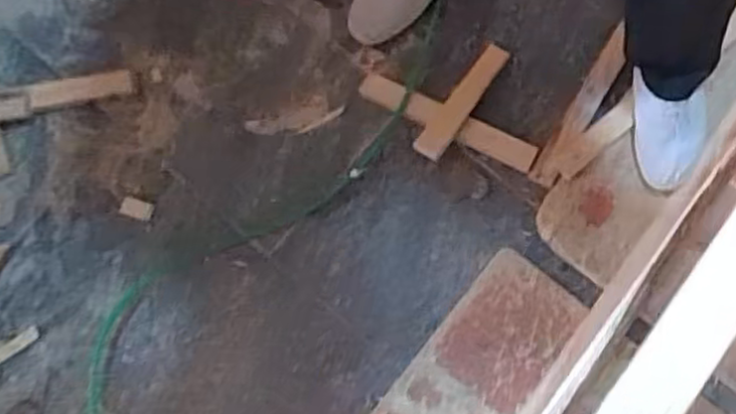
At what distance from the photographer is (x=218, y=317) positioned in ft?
3.412

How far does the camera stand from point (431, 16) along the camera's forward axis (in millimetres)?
1052

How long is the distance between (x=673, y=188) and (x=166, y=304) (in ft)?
2.332

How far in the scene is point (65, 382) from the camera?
104.7cm

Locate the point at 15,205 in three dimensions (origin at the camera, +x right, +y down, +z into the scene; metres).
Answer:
(-0.457, -0.002, 1.082)

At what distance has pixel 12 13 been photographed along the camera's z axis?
3.617ft

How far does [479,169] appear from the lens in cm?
101.7

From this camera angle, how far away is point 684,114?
35.64 inches

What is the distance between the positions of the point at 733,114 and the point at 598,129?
191 mm

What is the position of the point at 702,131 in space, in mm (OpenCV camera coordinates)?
(462, -105, 922)

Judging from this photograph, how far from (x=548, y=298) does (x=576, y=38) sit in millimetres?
390

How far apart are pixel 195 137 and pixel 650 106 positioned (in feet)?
2.080

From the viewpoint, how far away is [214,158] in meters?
1.066

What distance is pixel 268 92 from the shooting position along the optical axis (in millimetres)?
1080

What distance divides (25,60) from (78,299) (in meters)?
0.338

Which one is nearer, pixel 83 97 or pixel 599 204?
pixel 599 204

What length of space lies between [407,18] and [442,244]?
1.104 ft

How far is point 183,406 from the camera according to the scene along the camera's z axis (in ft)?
3.380

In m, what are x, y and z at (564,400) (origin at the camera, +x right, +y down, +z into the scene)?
(0.170, 0.167, 0.596)
